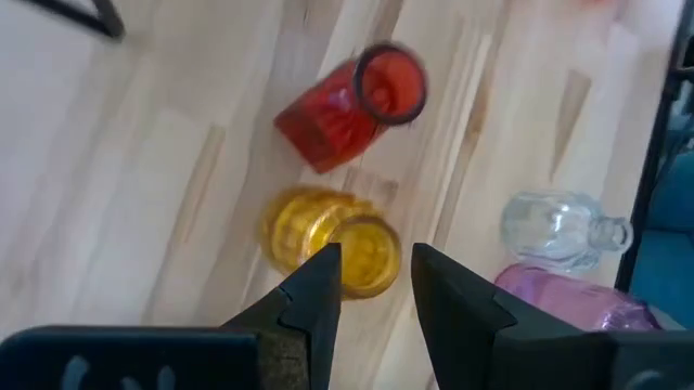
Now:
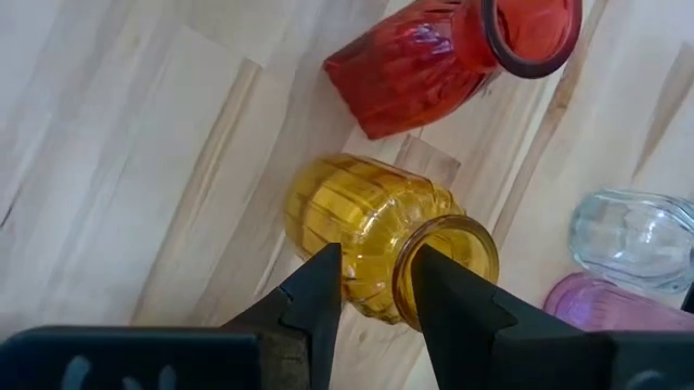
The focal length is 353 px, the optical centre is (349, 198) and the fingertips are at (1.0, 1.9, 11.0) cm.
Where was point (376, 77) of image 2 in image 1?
[311, 129]
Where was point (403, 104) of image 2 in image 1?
[333, 146]
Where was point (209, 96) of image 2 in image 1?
[186, 156]
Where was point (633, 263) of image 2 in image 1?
[550, 249]
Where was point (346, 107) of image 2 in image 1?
[296, 152]
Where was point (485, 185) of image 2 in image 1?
[421, 200]
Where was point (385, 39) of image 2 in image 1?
[311, 103]
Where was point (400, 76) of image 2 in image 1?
[326, 127]
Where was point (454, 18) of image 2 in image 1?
[350, 89]
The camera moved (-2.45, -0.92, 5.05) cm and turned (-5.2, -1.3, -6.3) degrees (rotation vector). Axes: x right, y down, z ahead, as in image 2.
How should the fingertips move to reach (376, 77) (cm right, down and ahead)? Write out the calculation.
Same point in image 1: (311, 129)
Lens distortion: small
Without the rotation = (311, 129) rotated by (5.2, 1.3, 6.3) degrees = (328, 92)
Parallax in x = 328 - 376 = -48 px
Pixels from centre = 328 - 349 = -21 px
Depth = (focal length * move right - pixels from centre * move ahead) / parallax = (353 * (-2.45) - (-21) * 5.05) / (-48) = (-864.85 - (-106.05)) / (-48) = -758.8 / (-48) = 15.8 cm
Right of the camera = (x - centre x) * depth / focal length = (376 - 349) * 15.8 / 353 = 1.2 cm
Down from the camera = (y - centre y) * depth / focal length = (77 - 198) * 15.8 / 353 = -5.4 cm
From the fingertips = (right, down, depth) - fingertips = (1.2, -5.4, 15.8) - (1.0, 1.9, 11.0) = (0.2, -7.3, 4.8) cm
Would the fingertips close on that exact spot? no
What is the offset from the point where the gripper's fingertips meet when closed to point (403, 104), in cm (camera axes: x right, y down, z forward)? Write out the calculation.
Same point in image 1: (333, 146)
Lens distortion: small
Without the rotation = (333, 146) rotated by (5.2, 1.3, 6.3) degrees = (348, 112)
Parallax in x = 348 - 403 = -55 px
Pixels from centre = 348 - 349 = -1 px
Depth = (focal length * move right - pixels from centre * move ahead) / parallax = (353 * (-2.45) - (-1) * 5.05) / (-55) = (-864.85 - (-5.05)) / (-55) = -859.8 / (-55) = 15.6 cm
Right of the camera = (x - centre x) * depth / focal length = (403 - 349) * 15.6 / 353 = 2.4 cm
Down from the camera = (y - centre y) * depth / focal length = (104 - 198) * 15.6 / 353 = -4.2 cm
From the fingertips = (right, down, depth) - fingertips = (2.4, -4.2, 15.6) - (1.0, 1.9, 11.0) = (1.4, -6.1, 4.6) cm
Would the fingertips close on that exact spot? no
